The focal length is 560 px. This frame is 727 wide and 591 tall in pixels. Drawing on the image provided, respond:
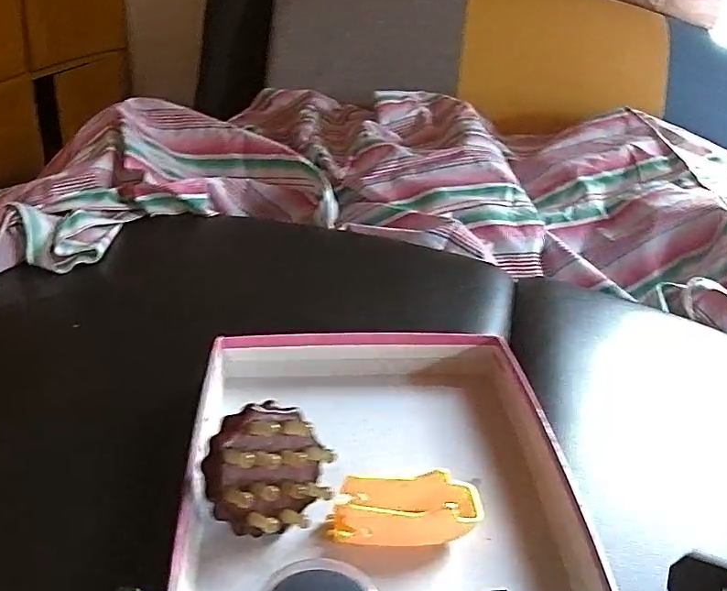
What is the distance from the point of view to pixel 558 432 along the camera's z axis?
1.160 feet

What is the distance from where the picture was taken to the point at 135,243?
567 mm

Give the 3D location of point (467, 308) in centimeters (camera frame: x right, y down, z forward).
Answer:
(8.9, 0.9, 48.2)

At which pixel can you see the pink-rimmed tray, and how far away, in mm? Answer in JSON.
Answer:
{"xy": [532, 525], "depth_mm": 270}

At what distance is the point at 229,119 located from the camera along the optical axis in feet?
3.79

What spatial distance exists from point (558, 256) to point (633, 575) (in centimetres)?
49.3

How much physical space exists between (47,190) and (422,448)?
586 mm

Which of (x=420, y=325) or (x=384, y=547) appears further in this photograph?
(x=420, y=325)

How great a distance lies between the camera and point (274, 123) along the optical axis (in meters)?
1.01

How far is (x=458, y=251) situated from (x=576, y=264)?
0.560 ft

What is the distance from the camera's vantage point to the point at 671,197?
698 millimetres

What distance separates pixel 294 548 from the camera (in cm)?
24.8

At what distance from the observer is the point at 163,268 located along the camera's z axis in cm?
51.7

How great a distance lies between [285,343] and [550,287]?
300 mm

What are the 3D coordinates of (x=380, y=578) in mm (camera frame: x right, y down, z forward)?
(10, 130, 237)

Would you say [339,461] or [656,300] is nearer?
[339,461]

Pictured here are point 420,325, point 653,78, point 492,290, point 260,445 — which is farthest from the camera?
point 653,78

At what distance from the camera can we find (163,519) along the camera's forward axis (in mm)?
266
